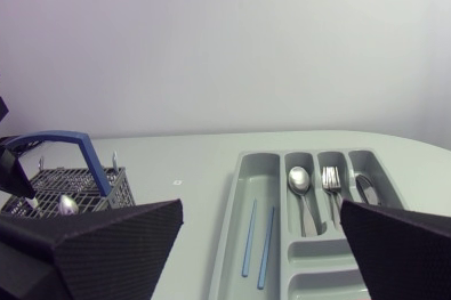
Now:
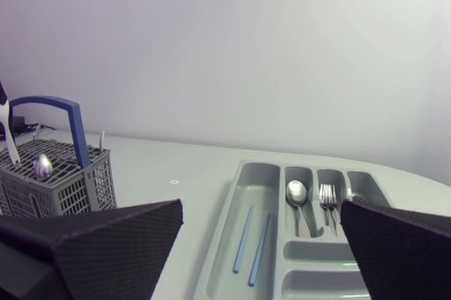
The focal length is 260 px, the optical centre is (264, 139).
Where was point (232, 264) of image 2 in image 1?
[240, 268]
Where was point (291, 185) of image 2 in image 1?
[293, 173]
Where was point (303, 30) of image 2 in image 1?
[288, 4]
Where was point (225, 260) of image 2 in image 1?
[233, 265]
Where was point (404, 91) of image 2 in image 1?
[402, 57]
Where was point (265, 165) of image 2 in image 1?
[264, 155]
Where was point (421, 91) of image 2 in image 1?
[420, 55]
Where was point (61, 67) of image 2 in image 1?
[48, 79]
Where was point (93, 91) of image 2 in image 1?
[84, 97]
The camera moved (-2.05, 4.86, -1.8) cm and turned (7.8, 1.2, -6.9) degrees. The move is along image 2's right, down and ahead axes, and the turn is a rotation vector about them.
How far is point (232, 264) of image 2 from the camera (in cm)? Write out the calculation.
Same point in image 1: (240, 268)
Lens distortion: too large to triangulate
Estimated depth ≈ 32.3 cm
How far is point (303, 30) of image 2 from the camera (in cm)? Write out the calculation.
Same point in image 1: (288, 4)
Lens distortion: too large to triangulate
Estimated depth ≈ 69.4 cm
